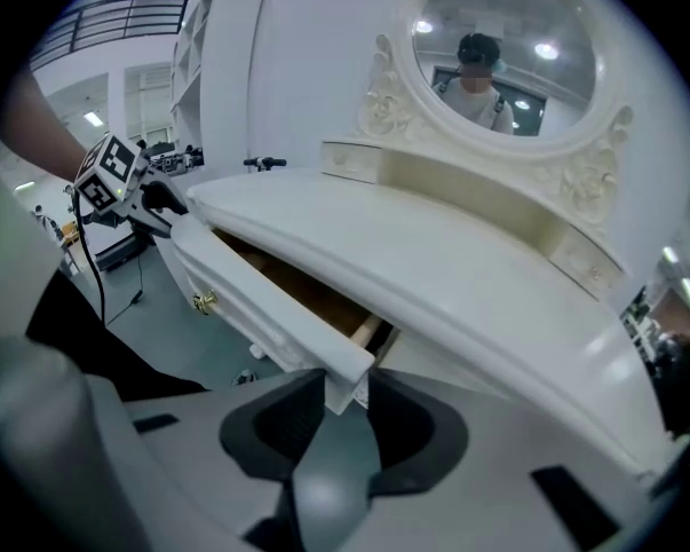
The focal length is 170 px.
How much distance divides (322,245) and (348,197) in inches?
5.96

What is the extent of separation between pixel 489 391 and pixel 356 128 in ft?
1.96

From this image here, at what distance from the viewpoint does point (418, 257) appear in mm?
129

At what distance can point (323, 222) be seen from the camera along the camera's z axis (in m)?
0.16

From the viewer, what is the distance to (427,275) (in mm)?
111

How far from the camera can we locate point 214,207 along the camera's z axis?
183 millimetres

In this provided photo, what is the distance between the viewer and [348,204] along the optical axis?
0.705 ft

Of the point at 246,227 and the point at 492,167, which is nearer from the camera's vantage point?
the point at 246,227

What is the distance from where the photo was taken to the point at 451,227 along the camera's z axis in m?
0.19

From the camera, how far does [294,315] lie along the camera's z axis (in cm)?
11.9

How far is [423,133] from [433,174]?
0.377 feet

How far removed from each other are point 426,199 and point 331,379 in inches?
14.26

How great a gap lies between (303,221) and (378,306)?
106mm

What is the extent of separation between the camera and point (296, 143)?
58.1 centimetres

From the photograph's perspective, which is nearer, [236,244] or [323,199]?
[236,244]

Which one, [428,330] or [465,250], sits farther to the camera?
[465,250]

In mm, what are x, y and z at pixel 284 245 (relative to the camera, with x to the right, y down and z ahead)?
(-50, -25, 136)

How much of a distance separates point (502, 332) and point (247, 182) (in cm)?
42.3

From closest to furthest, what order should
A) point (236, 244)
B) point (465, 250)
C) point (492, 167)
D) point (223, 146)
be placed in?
point (465, 250)
point (236, 244)
point (492, 167)
point (223, 146)

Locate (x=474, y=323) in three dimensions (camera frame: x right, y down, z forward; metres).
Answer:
(0.073, 0.027, 0.082)

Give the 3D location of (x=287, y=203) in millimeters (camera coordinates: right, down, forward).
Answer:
(-70, -89, 196)

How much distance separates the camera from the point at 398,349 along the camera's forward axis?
12.4 centimetres

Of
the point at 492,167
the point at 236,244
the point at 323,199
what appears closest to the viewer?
the point at 236,244
